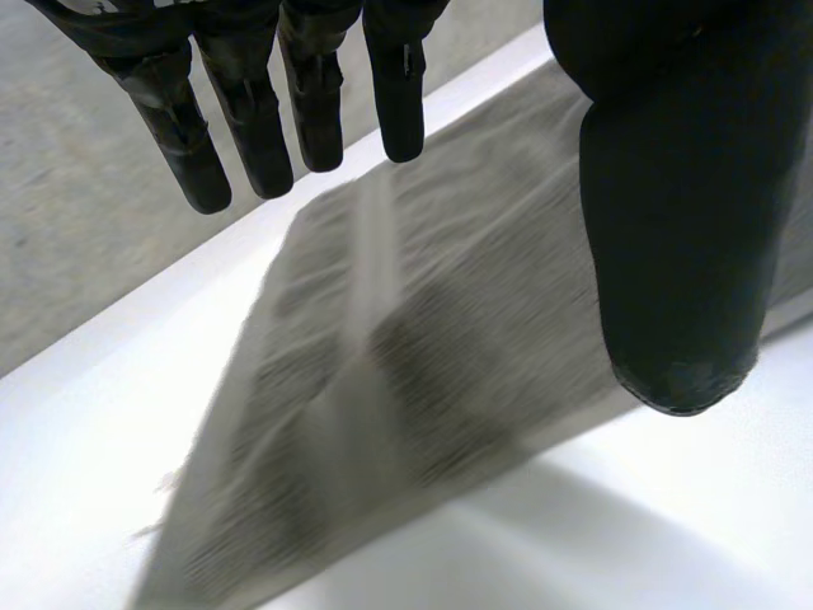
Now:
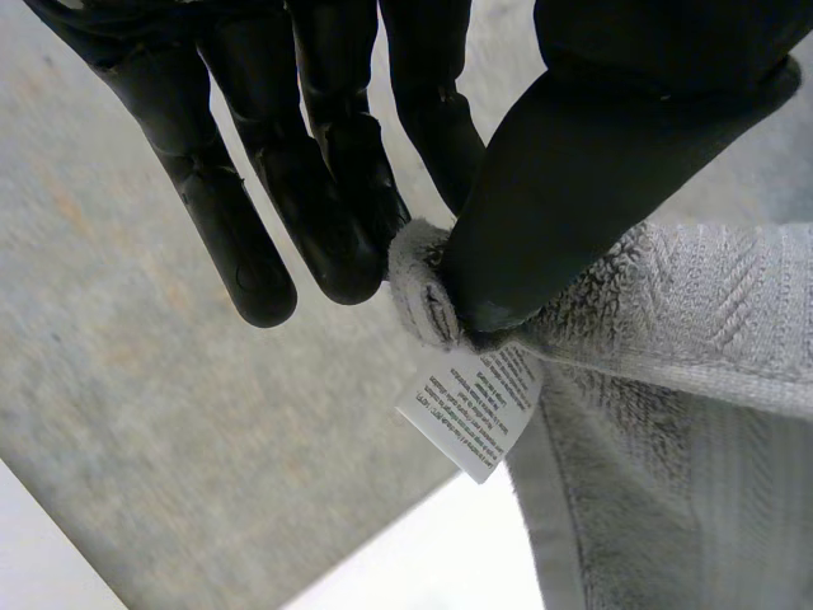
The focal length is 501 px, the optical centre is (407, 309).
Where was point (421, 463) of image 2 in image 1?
[109, 251]
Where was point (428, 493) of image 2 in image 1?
[125, 292]
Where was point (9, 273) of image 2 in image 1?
out of view
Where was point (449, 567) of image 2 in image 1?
[115, 350]
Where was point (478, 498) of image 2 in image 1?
[180, 280]
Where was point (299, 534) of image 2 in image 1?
out of view
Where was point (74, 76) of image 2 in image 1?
out of view
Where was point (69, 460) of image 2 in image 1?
out of view
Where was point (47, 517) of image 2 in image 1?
out of view
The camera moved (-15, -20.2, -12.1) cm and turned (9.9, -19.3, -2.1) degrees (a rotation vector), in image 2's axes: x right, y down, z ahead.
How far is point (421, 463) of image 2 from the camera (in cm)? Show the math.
Match in image 1: (109, 251)
Lens distortion: small
Without the rotation = (109, 251) rotated by (-9.9, 19.3, 2.1) degrees = (307, 334)
Disparity in y = 334 − 463 = -129 px
Pixels from centre = 334 − 309 = 25 px
Depth = (focal length × move down − pixels from centre × move ahead) ÷ disparity = (501 × (-20.2) − 25 × (-12.1)) ÷ (-129) = (-10120.2 − (-302.5)) ÷ (-129) = -9817.7 ÷ (-129) = 76.1 cm
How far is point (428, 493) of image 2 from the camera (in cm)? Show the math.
Match in image 1: (125, 292)
Lens distortion: small
Without the rotation = (125, 292) rotated by (-9.9, 19.3, 2.1) degrees = (316, 370)
Disparity in y = 370 − 493 = -123 px
Pixels from centre = 370 − 309 = 61 px
Depth = (focal length × move down − pixels from centre × move ahead) ÷ disparity = (501 × (-20.2) − 61 × (-12.1)) ÷ (-123) = (-10120.2 − (-738.1)) ÷ (-123) = -9382.1 ÷ (-123) = 76.3 cm
